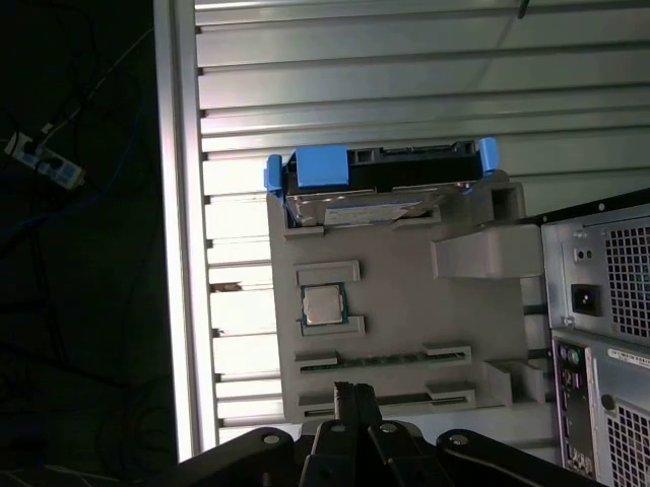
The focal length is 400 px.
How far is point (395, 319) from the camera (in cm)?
35.2
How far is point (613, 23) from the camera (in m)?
0.375
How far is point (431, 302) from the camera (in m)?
0.353
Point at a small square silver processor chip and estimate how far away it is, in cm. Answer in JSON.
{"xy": [321, 301], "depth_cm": 34.3}
